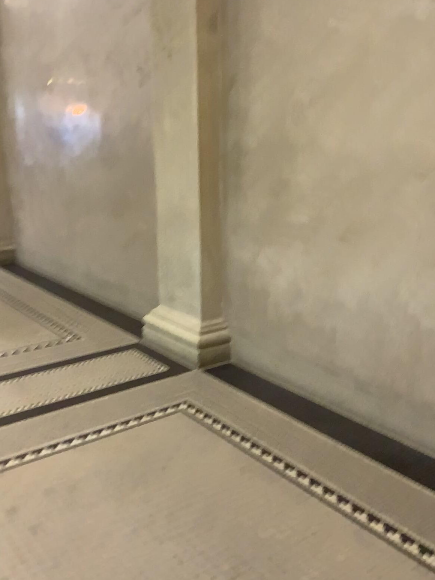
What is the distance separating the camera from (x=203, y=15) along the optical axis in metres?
3.62

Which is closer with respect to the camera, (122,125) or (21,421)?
(21,421)

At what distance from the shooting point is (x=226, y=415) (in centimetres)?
333

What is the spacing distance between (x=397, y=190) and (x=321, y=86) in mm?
706

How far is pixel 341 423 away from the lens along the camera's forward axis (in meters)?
3.22

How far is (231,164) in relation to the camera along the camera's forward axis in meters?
3.73

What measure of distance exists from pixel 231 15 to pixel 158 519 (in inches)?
109

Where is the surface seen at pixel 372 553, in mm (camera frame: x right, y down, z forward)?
(570, 967, 2216)

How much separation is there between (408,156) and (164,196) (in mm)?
1802

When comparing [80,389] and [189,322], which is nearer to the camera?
[80,389]

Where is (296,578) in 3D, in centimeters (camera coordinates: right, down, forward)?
(27, 100, 209)

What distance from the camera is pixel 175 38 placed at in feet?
12.1

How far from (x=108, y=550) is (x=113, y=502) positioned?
30cm

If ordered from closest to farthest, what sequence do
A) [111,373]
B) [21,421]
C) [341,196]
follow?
[341,196], [21,421], [111,373]

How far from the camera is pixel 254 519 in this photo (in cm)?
241

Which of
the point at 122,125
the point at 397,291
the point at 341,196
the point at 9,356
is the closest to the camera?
the point at 397,291

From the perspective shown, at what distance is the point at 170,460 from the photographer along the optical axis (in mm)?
2848

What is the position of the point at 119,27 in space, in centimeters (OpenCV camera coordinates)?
(-75, -201, 456)

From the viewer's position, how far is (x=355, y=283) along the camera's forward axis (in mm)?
3071

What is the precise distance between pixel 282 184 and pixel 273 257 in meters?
0.44

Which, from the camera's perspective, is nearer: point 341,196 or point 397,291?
point 397,291

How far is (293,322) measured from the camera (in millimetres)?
3498

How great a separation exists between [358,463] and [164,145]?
231cm
